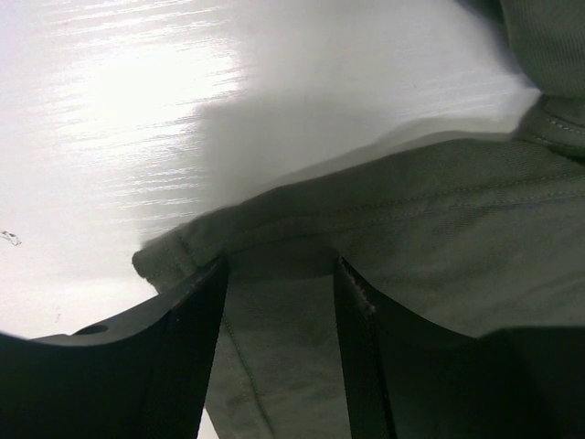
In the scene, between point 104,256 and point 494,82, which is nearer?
point 494,82

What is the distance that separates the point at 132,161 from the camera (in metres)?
0.134

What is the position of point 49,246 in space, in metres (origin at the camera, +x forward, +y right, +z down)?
(0.146, -0.100, 0.010)

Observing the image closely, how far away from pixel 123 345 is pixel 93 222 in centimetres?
10.0

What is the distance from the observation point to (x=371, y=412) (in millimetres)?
75

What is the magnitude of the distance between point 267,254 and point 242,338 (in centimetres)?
4.6

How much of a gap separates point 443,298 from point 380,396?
99 mm

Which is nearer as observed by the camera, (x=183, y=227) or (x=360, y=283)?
(x=360, y=283)

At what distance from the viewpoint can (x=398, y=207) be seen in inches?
5.40

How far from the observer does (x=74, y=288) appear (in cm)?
15.5

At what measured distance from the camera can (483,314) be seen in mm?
157

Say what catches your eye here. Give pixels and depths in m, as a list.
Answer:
- cloth (439, 229): 0.139 m

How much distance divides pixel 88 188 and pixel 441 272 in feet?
0.472

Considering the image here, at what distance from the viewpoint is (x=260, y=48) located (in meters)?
0.121

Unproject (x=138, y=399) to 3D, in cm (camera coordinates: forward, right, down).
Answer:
(6.5, -2.8, 3.2)

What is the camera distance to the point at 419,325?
80 mm

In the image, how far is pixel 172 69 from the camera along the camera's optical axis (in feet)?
0.401
